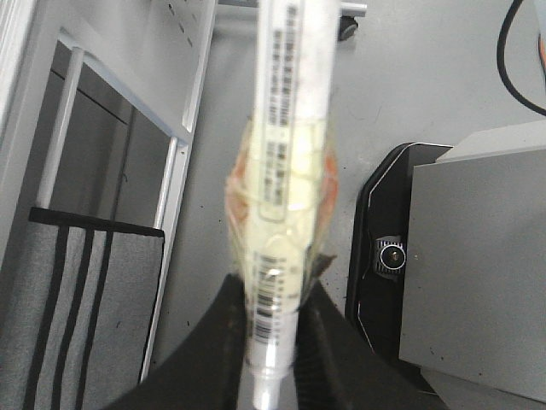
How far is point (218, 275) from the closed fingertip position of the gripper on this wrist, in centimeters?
90.6

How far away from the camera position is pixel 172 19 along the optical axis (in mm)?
545

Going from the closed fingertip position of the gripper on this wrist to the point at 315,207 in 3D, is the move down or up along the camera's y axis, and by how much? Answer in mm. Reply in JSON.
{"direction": "up", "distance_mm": 29}

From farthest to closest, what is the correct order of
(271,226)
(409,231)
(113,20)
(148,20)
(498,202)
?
(409,231) > (498,202) > (148,20) > (113,20) > (271,226)

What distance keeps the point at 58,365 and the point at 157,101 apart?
29.9 cm

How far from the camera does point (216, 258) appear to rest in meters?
1.003

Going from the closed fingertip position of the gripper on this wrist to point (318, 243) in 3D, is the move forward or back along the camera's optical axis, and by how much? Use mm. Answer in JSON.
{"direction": "back", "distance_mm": 20}

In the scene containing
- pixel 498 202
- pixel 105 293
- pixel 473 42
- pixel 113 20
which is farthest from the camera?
pixel 473 42

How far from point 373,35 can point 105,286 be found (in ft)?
2.995

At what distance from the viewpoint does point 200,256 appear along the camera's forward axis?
1.007 meters

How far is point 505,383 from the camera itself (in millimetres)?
511

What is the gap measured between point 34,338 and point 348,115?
855mm

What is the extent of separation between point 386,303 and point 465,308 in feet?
0.812

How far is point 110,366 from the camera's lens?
466mm

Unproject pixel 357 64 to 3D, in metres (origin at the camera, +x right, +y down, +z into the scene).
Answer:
(0.213, -0.310, 1.064)

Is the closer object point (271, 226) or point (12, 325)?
point (271, 226)

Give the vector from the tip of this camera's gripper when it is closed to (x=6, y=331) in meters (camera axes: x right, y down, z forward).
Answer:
(-0.192, 0.071, 0.190)

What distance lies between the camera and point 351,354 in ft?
0.253

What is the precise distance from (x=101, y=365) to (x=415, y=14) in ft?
3.416

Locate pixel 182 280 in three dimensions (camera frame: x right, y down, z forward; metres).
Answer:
(-0.217, 0.220, 1.000)

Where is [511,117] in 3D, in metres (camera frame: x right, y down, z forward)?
(0.568, -0.168, 1.015)

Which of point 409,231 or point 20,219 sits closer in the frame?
point 20,219

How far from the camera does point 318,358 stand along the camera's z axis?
0.265ft

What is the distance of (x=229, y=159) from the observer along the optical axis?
3.428 ft

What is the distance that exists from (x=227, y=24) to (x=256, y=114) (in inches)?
44.01

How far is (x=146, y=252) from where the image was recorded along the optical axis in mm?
526

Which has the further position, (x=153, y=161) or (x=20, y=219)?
(x=153, y=161)
